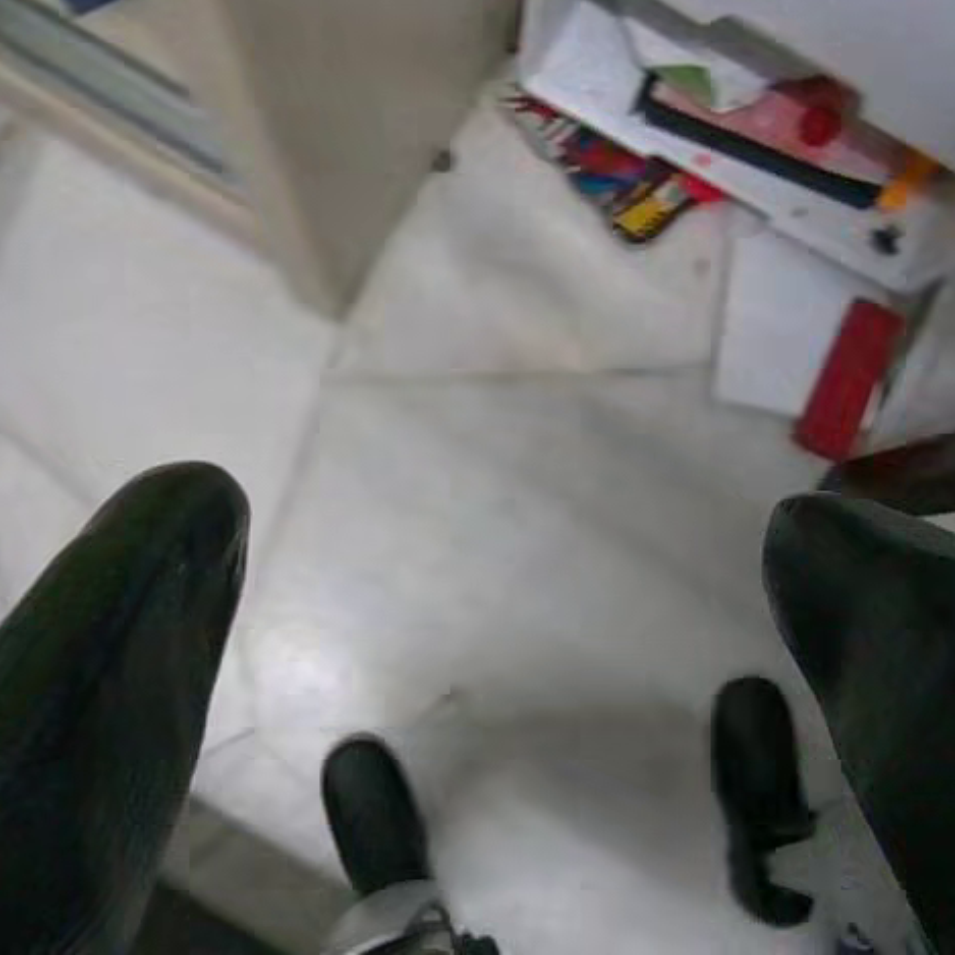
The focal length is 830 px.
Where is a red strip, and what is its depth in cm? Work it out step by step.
Position in the image: (848, 375)
Opposite edges: (816, 452), (882, 305)
Size in the image = sqrt((882 - 816)^2 + (452 - 305)^2) = 161 px
Physical size ≈ 13.0 cm
Distance = focal length * physical size / size in the image = 830 * 13.0 / 161 = 67.0 cm
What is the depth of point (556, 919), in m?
0.63
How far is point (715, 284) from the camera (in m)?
0.68
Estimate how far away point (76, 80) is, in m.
0.63
